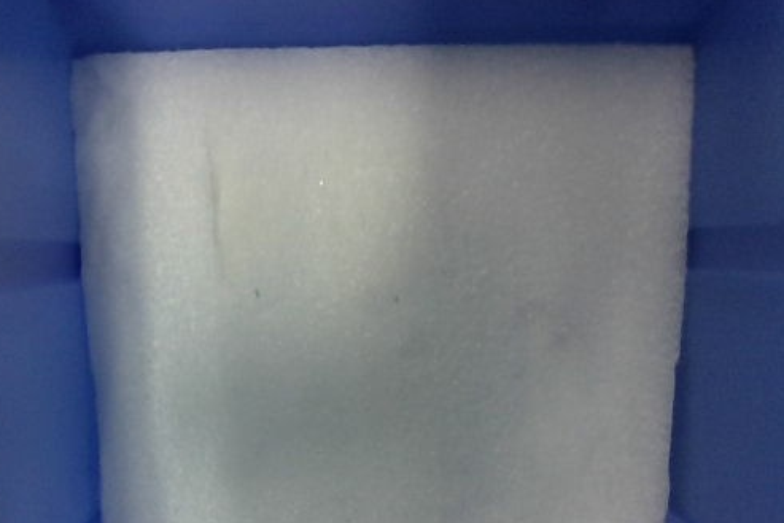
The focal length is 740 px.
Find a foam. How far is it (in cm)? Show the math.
Position in the image: (385, 271)
Opposite edges: (97, 388), (671, 388)
Span in pixels = 671 − 97 = 574 px
True span ≈ 17.0 cm
Depth = focal length × true span ÷ span in pixels = 740 × 17.0 ÷ 574 = 21.9 cm
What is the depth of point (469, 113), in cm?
20.9
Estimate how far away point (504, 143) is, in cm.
21.0
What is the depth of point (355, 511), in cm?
22.1
